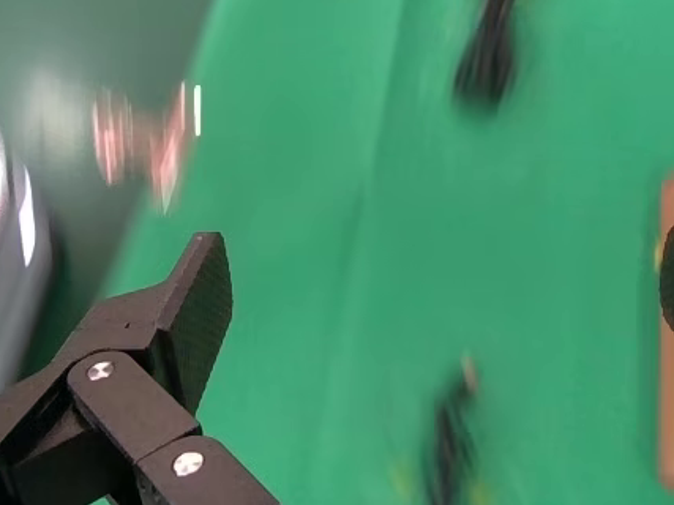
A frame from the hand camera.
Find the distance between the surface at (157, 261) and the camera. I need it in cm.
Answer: Estimated at 45.7 cm.
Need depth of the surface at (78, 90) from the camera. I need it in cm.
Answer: I'd say 48.2 cm.
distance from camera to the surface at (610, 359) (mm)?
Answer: Approximately 488 mm.
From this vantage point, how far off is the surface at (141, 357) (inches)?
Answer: Roughly 4.4 in from the viewpoint.
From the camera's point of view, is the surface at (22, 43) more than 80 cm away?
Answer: No.
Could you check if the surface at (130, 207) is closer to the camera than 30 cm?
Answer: No.
